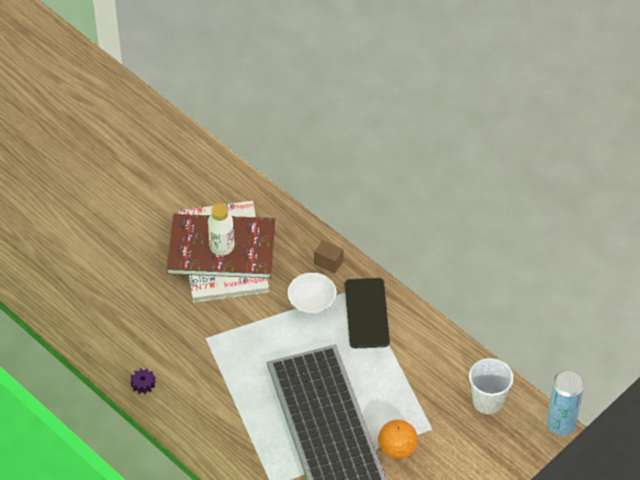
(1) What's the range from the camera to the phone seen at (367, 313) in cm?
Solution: 366 centimeters.
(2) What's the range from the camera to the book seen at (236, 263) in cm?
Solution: 370 centimeters.
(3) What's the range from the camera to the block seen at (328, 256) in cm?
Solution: 370 centimeters.
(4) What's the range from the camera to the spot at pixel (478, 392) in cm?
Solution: 348 centimeters.
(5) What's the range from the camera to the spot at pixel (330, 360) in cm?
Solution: 359 centimeters.
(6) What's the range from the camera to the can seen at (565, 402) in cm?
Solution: 343 centimeters.
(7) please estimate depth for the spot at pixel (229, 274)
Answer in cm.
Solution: 370 centimeters.
